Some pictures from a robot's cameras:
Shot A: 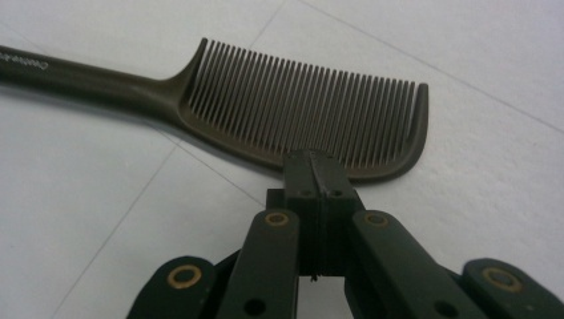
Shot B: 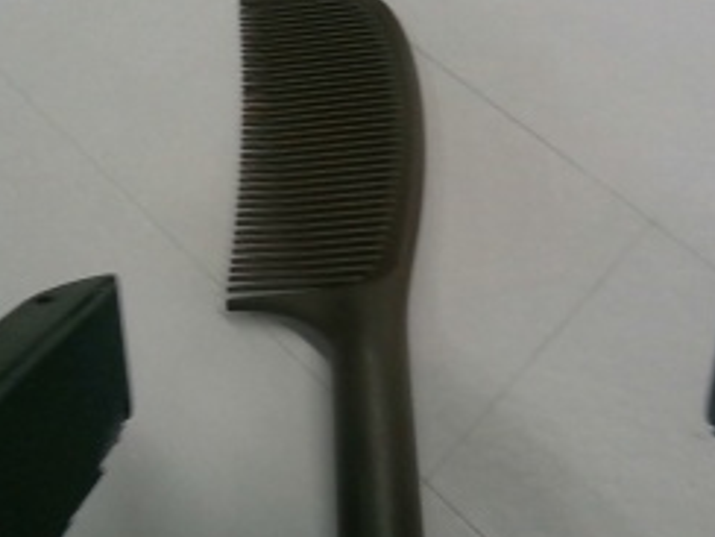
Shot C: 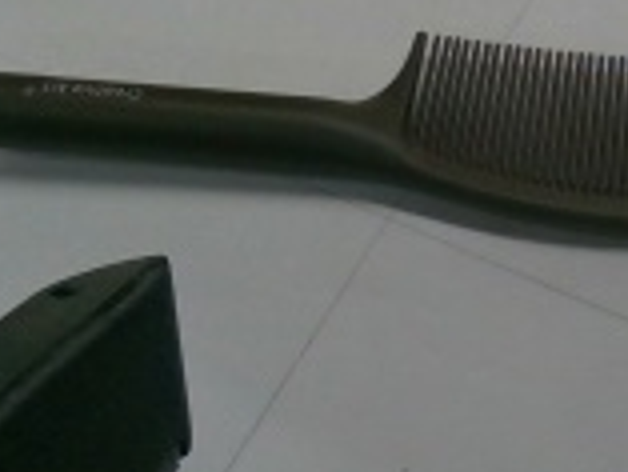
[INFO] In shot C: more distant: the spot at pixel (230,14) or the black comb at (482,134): The spot at pixel (230,14).
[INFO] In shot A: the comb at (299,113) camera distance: 12.9 cm.
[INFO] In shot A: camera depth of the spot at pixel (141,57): 14.6 cm.
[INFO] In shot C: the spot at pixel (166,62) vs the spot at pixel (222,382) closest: The spot at pixel (222,382).
